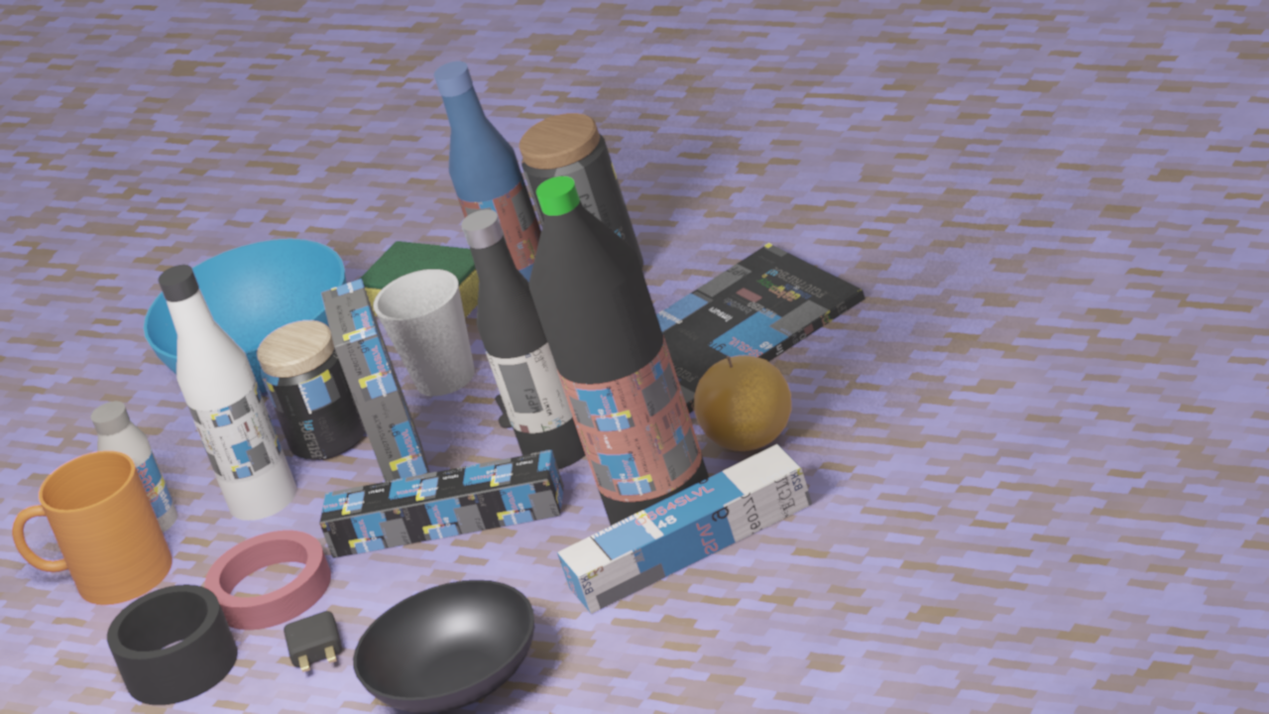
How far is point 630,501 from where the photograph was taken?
3453 mm

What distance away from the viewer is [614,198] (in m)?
3.758

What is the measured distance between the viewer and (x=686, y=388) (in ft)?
11.884

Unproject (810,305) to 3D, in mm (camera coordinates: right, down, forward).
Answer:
(149, -43, 3675)

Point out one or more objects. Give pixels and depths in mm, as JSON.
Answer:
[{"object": "bottle", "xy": [487, 167], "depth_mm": 3742}, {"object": "mug", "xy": [99, 529], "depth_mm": 3564}]

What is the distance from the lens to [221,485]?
365.0cm

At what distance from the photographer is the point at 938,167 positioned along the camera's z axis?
3.825 metres

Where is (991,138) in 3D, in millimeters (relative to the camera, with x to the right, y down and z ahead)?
(316, -193, 3841)

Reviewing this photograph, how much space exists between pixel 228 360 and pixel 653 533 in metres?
0.412

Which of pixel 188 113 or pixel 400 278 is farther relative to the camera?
pixel 188 113

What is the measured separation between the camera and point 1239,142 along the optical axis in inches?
146.63

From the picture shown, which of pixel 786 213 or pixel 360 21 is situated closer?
pixel 786 213

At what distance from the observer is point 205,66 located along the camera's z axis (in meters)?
4.368

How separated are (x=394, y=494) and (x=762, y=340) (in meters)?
0.342

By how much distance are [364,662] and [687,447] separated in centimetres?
30.9

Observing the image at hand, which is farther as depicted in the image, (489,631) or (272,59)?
(272,59)

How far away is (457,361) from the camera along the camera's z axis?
372.2 centimetres

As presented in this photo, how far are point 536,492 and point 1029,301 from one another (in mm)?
444
